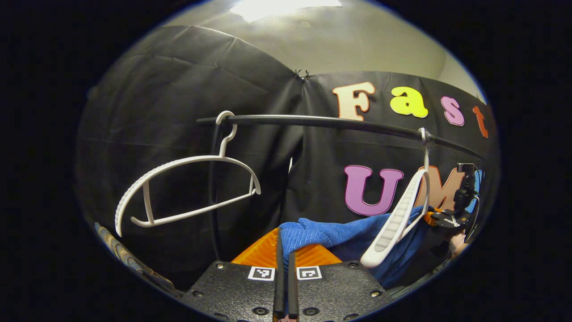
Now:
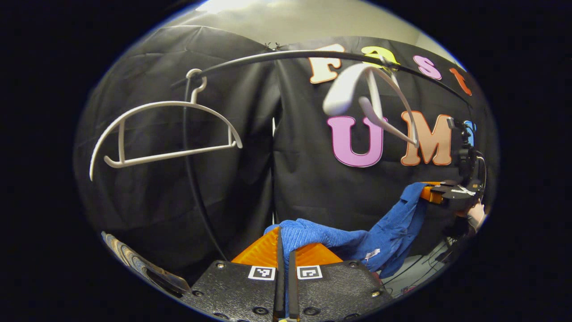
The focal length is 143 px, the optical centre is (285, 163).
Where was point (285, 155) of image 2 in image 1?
[297, 194]
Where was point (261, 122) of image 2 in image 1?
[280, 159]
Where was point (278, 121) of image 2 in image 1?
[296, 160]
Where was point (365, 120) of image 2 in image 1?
[382, 172]
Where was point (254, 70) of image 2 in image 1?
[281, 101]
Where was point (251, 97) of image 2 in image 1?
[274, 132]
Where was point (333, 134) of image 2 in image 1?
[348, 182]
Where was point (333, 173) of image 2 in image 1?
[340, 218]
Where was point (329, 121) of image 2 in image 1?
[346, 169]
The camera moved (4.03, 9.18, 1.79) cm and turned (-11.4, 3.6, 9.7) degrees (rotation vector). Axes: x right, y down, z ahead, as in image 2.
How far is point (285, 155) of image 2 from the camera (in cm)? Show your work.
Same point in image 1: (297, 194)
Lens distortion: small
Corrected for the turn = (297, 194) rotated by (11.4, -3.6, -9.7) degrees = (290, 163)
Disparity in y = 163 - 155 = 8 px, too small to triangulate
Depth ≈ 91.2 cm
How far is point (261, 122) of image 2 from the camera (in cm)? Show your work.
Same point in image 1: (280, 159)
Lens distortion: too large to triangulate
Depth ≈ 82.0 cm
